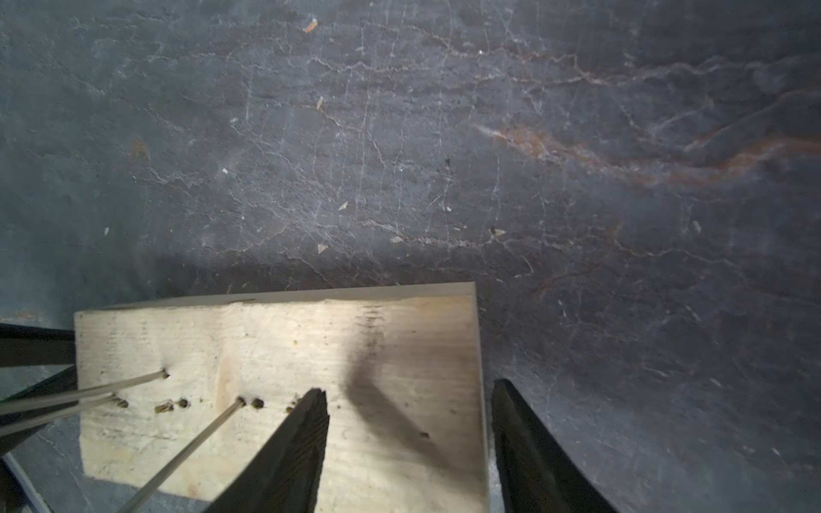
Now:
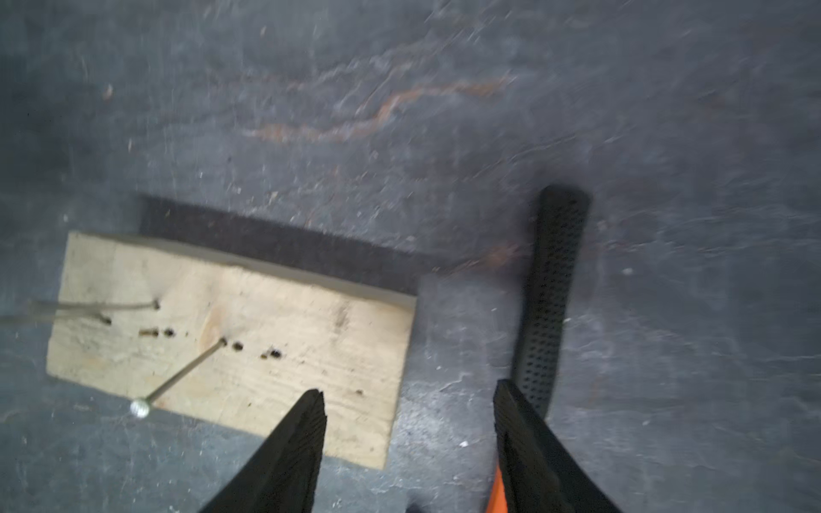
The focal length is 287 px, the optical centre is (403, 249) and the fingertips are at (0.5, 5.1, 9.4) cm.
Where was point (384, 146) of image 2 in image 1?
[721, 219]
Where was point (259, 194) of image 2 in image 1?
[477, 224]
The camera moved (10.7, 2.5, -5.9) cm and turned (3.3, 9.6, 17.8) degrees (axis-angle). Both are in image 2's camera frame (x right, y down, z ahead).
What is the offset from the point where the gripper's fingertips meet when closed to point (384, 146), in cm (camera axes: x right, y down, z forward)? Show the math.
Match in image 1: (721, 219)
Lens distortion: small
Without the rotation = (721, 219) rotated by (-3.3, -9.6, -17.8) degrees = (610, 164)
Shift in x = 610 - 384 = 226 px
Pixels from centre = 610 - 403 = 207 px
Depth = (focal length * move right - pixels from centre * move ahead) / shift = (287 * 10.7 - 207 * (-5.9)) / 226 = (3070.9 - (-1221.3)) / 226 = 4292.2 / 226 = 19.0 cm
Right of the camera ~ -1.3 cm
Down from the camera ~ -6.3 cm
Offset = (right, down, depth) - fingertips = (-1.3, -6.3, 19.0) - (0.5, 5.1, 9.4) = (-1.8, -11.4, 9.6) cm
Between the fingers? no
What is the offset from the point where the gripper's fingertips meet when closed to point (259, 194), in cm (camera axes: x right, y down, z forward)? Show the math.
Match in image 1: (477, 224)
Lens distortion: small
Without the rotation = (477, 224) rotated by (-3.3, -9.6, -17.8) degrees = (420, 227)
Shift in x = 420 - 259 = 161 px
Pixels from centre = 420 - 403 = 17 px
Depth = (focal length * move right - pixels from centre * move ahead) / shift = (287 * 10.7 - 17 * (-5.9)) / 161 = (3070.9 - (-100.3)) / 161 = 3171.2 / 161 = 19.7 cm
Right of the camera ~ -9.9 cm
Down from the camera ~ -3.5 cm
Offset = (right, down, depth) - fingertips = (-9.9, -3.5, 19.7) - (0.5, 5.1, 9.4) = (-10.4, -8.6, 10.3) cm
Between the fingers? no
